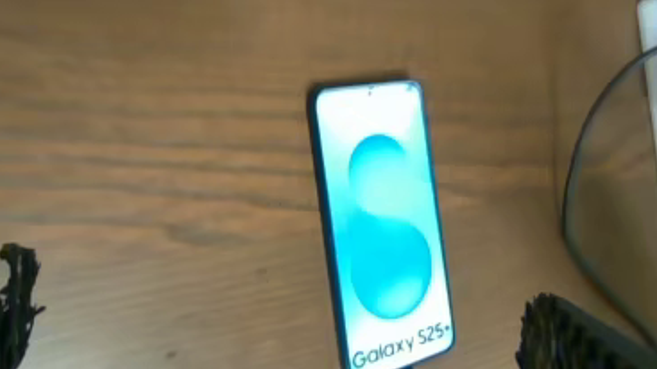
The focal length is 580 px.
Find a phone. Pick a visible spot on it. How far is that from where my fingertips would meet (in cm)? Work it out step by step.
Where the fingertips would meet: pixel (264, 324), depth ≈ 9.5 cm
Phone: pixel (367, 117), depth ≈ 31.4 cm
Ahead = object depth - fingertip depth = 31.4 - 9.5 = 21.9 cm
Right of the fingertips ≈ 5.3 cm
Down from the fingertips ≈ -3.4 cm
Distance = √(ahead² + right² + down²) = √(21.9² + 5.3² + (-3.4)²) = 22.8 cm
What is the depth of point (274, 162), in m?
0.30
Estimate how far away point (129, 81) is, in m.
0.26
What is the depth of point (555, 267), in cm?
39.5
